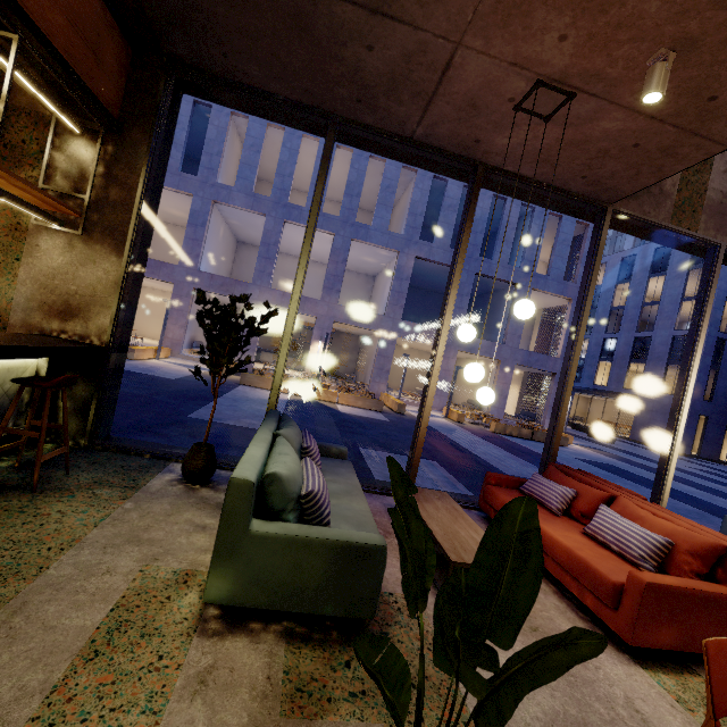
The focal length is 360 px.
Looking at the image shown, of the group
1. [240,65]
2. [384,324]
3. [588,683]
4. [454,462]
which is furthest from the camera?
[384,324]

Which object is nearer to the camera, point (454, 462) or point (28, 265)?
point (28, 265)

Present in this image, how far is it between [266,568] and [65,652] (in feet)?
3.19

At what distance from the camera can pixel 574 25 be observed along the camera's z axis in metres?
2.85

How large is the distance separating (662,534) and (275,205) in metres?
21.9

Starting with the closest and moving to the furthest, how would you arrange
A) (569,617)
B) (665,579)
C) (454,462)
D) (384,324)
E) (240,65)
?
(665,579), (569,617), (240,65), (454,462), (384,324)

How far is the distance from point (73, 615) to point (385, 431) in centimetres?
1013

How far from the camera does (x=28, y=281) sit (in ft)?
13.4

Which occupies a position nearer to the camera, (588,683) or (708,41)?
(588,683)

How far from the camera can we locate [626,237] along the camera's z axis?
43469 mm

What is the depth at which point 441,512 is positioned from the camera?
3771 mm

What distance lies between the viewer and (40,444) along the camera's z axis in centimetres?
310

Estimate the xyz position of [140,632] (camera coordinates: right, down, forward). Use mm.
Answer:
(-1205, 1451, 1963)

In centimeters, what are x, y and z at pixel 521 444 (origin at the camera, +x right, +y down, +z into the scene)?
(685, 351, 1572)

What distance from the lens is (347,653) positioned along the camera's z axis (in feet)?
6.96

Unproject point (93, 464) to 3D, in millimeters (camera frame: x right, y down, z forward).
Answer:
(-2864, 1067, 3859)

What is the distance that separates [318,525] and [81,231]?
4098 millimetres

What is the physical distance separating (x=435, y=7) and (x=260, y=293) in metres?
19.0

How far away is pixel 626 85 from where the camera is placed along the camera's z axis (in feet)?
10.7

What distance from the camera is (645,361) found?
36031 millimetres

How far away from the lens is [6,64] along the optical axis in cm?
304

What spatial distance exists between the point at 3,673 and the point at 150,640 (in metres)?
0.57

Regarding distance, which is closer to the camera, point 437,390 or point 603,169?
point 603,169
